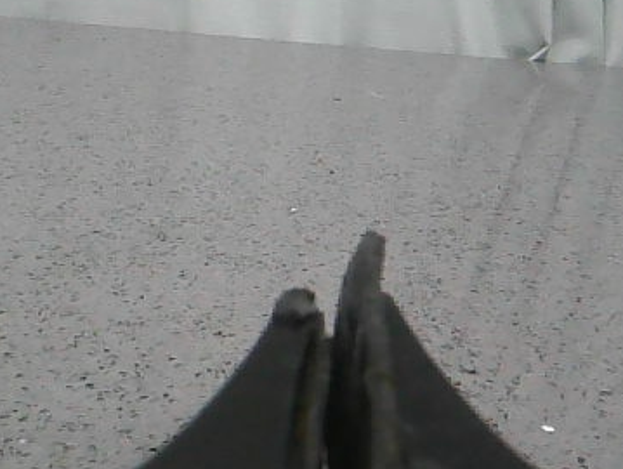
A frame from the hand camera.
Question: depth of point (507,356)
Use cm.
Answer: It's 31.6cm away.

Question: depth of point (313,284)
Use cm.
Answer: It's 35.4cm away.

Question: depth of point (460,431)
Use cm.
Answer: It's 8.3cm away.

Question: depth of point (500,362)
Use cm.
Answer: It's 31.2cm away.

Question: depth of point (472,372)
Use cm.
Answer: It's 30.5cm away.

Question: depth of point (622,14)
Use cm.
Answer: It's 78.5cm away.

